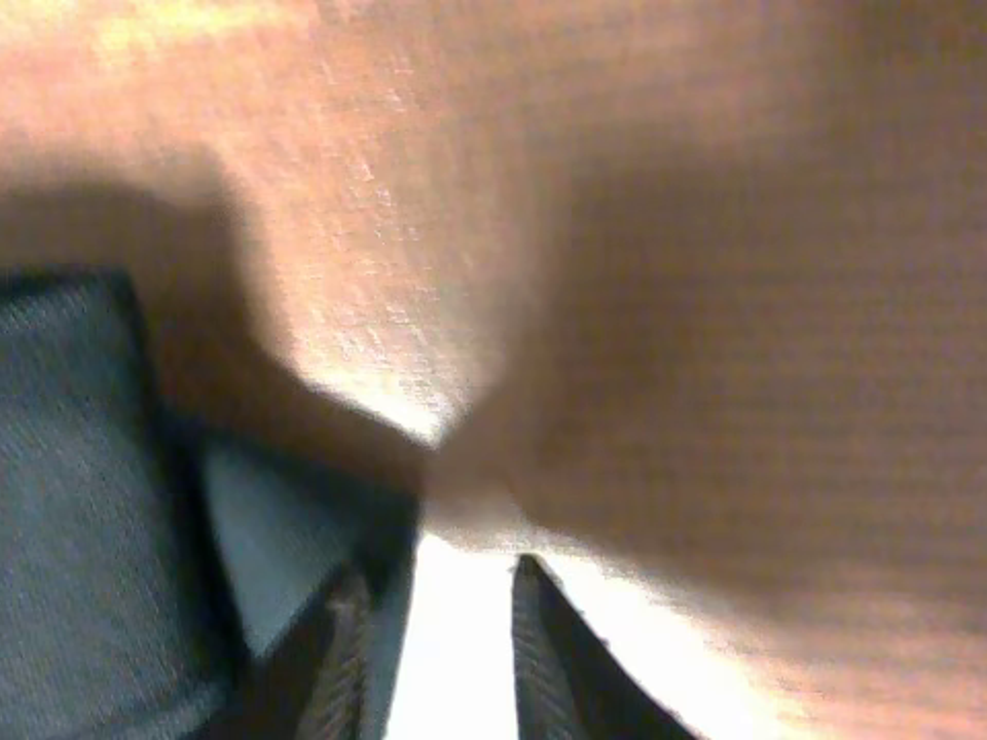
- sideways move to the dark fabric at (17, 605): left 7 cm
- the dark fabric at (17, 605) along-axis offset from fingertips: 1 cm
